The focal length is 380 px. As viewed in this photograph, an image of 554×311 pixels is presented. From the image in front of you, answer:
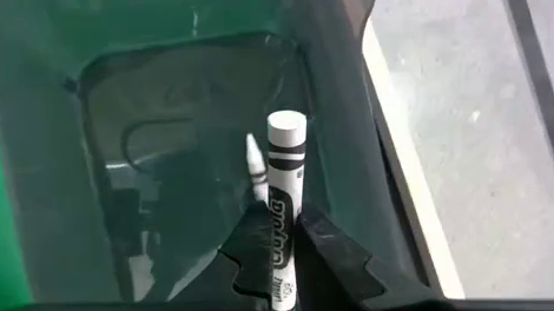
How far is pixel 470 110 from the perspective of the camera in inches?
45.96

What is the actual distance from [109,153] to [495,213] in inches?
46.56

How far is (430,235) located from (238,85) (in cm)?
13.7

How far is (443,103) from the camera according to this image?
114.7 cm

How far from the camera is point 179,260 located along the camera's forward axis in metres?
0.199

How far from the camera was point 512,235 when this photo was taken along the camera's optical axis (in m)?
1.133

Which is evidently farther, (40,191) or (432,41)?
(432,41)

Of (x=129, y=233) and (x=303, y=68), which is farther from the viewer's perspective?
(x=303, y=68)

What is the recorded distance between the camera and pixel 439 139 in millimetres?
1125

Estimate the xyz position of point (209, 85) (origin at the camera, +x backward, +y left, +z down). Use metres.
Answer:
(-0.208, 0.037, -0.038)

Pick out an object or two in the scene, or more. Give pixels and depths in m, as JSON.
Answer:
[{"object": "white crayon", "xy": [283, 182], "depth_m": 0.094}]

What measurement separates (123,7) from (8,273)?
0.141m

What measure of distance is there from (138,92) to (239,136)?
0.058m

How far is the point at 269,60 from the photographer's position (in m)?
0.216

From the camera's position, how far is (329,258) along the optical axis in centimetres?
7.4

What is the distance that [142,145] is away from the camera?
198 millimetres

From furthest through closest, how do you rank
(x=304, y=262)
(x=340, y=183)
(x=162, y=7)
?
(x=340, y=183) → (x=162, y=7) → (x=304, y=262)

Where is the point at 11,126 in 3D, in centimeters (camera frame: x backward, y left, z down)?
(-11.8, 8.5, -0.9)
